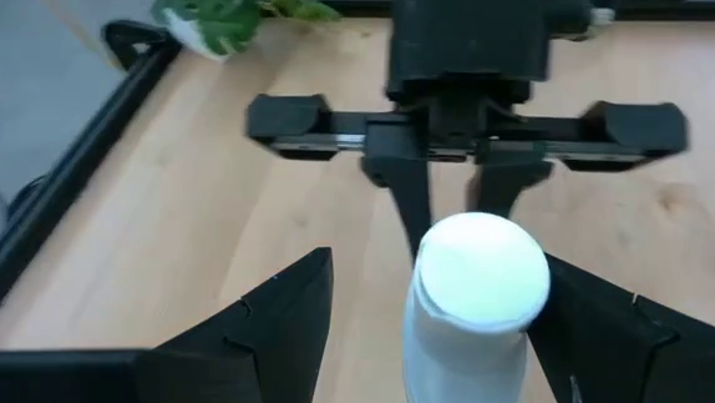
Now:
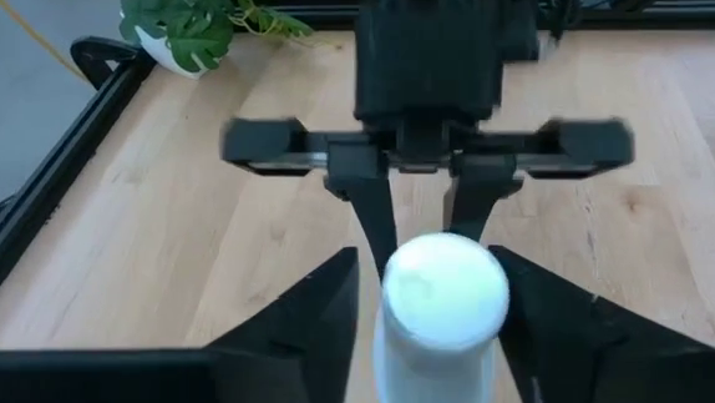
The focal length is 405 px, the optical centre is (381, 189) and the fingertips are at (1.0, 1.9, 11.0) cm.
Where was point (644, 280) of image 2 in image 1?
[678, 281]
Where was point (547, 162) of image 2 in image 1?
[588, 151]
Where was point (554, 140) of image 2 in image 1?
[600, 125]
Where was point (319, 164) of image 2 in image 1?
[346, 145]
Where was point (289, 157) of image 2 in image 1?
[314, 138]
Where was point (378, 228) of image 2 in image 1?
[413, 212]
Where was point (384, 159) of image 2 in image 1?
[421, 138]
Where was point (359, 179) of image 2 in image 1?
[396, 159]
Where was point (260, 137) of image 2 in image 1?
[286, 113]
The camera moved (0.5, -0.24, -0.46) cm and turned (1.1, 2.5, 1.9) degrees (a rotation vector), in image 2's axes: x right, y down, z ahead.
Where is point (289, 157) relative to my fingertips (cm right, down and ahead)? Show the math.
Same point in image 1: (314, 138)
Lens distortion: small
Without the rotation = (314, 138) rotated by (-1.1, -2.5, -1.9) degrees = (294, 148)
Parallax in y = 148 − 157 = -9 px, too small to triangulate
Depth ≈ 18.7 cm
Right of the camera = (x − centre x) × depth ÷ focal length = (289 − 381) × 18.7 ÷ 405 = -4.2 cm
Down from the camera = (y − centre y) × depth ÷ focal length = (157 − 189) × 18.7 ÷ 405 = -1.5 cm
Offset = (right, down, depth) − fingertips = (-4.2, -1.5, 18.7) − (1.0, 1.9, 11.0) = (-5.2, -3.4, 7.7) cm
Would closing now pinch that exact spot? no
